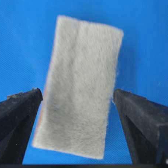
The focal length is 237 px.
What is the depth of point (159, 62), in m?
0.225
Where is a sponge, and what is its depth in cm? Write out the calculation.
Position in the image: (79, 88)
Edges: (67, 152), (92, 22)
Apparent size = √((92 − 67)² + (152 − 22)²) = 132 px
Real size ≈ 10.8 cm
Distance from the camera = focal length × real size ÷ apparent size = 237 × 10.8 ÷ 132 = 19.4 cm
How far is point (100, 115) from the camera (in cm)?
19.0
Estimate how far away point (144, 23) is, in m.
0.230
